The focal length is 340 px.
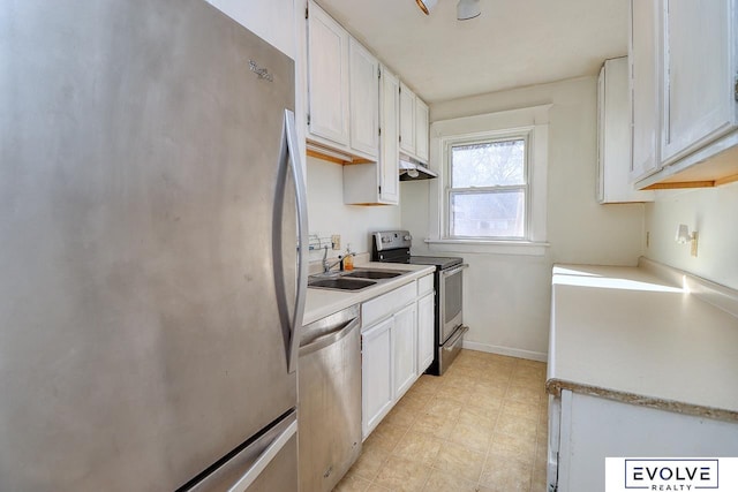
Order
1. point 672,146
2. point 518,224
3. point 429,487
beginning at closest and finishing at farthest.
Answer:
point 672,146, point 429,487, point 518,224

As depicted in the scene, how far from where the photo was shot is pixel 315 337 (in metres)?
1.37

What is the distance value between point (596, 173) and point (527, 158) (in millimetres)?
575

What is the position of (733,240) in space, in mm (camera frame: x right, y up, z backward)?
(1409, 22, -1315)

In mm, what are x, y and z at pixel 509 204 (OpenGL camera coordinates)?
(1338, 396, -3254)

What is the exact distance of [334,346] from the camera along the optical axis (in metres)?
1.49

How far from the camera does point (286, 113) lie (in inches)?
39.2

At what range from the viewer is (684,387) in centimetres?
74

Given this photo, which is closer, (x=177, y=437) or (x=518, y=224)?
(x=177, y=437)

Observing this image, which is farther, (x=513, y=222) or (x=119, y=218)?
(x=513, y=222)

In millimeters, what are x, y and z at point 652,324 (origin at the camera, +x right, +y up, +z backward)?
(990, -274, -1191)

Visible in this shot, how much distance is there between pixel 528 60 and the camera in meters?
2.58

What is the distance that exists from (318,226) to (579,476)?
195 centimetres

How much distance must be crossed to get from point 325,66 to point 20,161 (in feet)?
5.62

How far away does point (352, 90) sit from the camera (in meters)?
2.18

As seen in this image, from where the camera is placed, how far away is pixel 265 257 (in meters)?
0.93

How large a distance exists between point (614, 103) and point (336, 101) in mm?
2060

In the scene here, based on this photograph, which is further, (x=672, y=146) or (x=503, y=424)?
(x=503, y=424)

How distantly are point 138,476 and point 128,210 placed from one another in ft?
1.66

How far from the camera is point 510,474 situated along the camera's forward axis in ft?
5.70

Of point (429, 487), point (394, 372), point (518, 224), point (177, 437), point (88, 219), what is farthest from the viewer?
point (518, 224)

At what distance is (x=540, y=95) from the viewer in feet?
9.92

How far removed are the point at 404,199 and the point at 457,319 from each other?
1.35 metres
